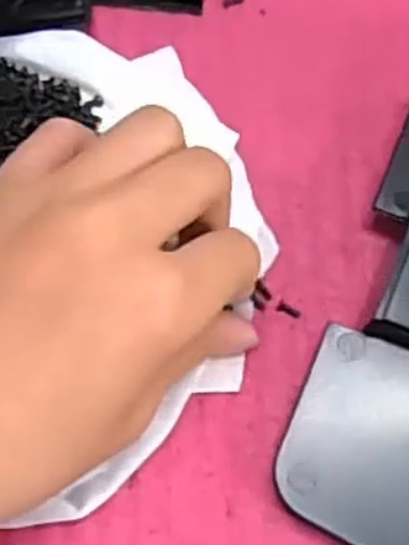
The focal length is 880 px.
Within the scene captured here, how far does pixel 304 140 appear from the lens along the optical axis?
12.23 inches

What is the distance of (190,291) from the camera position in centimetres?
22.0

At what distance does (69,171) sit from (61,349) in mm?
53

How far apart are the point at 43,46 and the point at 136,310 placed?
0.445ft

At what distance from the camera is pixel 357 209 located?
30.5cm

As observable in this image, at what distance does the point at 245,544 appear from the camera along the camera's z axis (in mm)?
268

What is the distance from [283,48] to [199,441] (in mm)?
145

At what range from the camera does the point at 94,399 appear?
0.213m

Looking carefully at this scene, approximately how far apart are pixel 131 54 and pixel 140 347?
5.47 inches

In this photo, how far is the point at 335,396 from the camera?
26.7 centimetres

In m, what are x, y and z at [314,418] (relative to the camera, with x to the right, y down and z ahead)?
(0.033, 0.044, 0.265)

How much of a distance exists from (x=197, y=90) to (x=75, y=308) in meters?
0.126

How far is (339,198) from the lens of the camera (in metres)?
0.305

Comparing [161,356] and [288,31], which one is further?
[288,31]

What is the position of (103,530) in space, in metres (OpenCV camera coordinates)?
(-0.031, 0.078, 0.265)

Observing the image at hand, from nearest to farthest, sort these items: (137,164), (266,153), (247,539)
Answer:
(137,164) → (247,539) → (266,153)

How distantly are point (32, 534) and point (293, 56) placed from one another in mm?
188

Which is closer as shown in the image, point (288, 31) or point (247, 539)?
point (247, 539)

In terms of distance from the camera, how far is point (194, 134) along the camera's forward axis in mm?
301

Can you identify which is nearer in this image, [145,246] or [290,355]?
[145,246]

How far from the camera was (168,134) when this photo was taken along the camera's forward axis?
247 millimetres

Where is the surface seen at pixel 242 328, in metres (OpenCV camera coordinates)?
(0.012, 0.017, 0.275)

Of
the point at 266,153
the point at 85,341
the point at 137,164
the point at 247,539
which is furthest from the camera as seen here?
the point at 266,153
